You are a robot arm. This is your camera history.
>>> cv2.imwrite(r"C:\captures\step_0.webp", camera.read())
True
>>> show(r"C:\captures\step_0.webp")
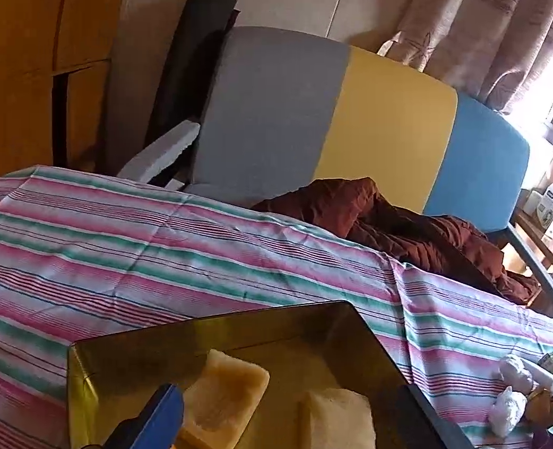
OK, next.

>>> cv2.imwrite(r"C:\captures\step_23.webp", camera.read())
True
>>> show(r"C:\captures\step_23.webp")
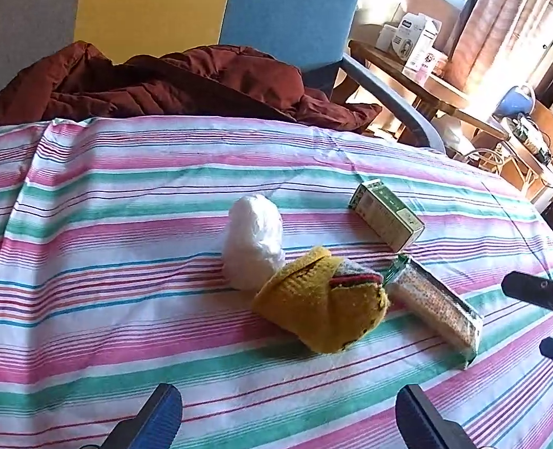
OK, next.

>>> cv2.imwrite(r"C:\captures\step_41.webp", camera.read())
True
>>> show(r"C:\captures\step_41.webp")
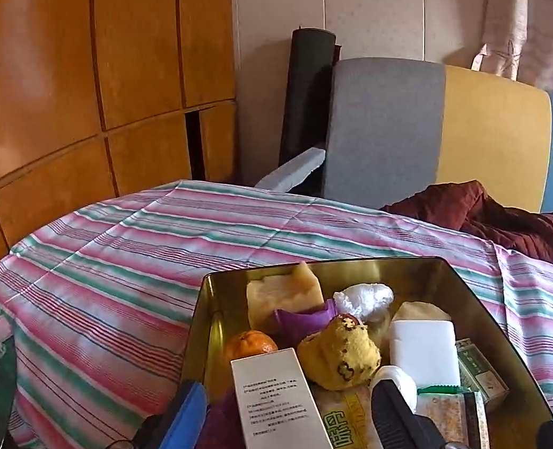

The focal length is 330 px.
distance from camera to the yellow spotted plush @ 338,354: 21.7 centimeters
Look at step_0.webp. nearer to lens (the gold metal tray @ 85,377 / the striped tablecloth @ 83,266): The gold metal tray
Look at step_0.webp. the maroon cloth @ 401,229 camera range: 65.7 centimeters
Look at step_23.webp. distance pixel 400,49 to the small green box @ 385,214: 112.3 centimeters
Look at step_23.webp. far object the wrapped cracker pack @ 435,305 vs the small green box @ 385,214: The small green box
